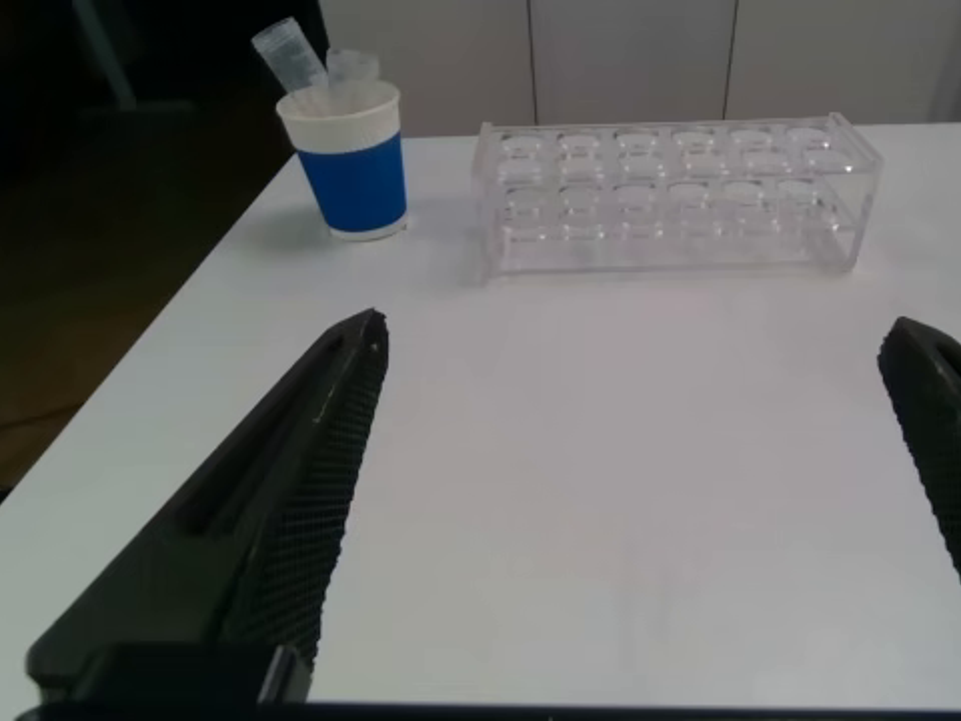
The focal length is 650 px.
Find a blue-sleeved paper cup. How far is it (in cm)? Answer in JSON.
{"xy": [347, 143], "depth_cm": 40.8}
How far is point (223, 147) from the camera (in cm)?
254.6
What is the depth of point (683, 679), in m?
0.224
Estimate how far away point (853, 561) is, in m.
0.258
